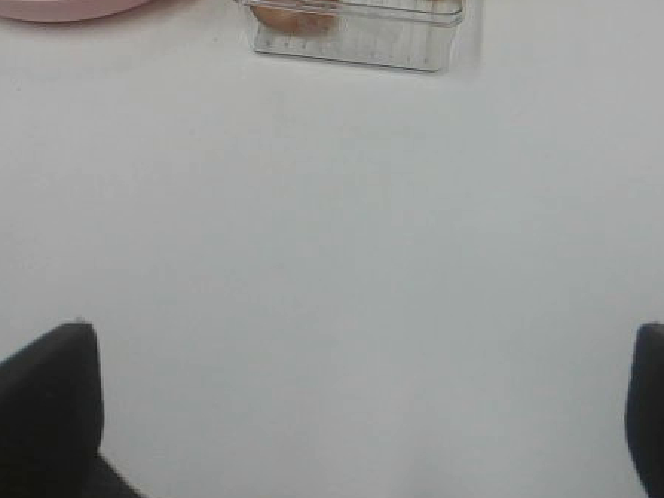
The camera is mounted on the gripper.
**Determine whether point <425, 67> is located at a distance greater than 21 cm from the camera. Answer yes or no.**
Yes.

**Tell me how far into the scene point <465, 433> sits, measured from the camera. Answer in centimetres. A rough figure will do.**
About 33 cm.

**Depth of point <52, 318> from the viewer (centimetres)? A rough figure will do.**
About 35 cm.

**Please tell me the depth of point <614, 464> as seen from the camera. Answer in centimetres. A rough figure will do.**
About 32 cm.

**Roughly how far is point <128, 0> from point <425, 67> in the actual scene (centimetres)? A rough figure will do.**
About 18 cm.

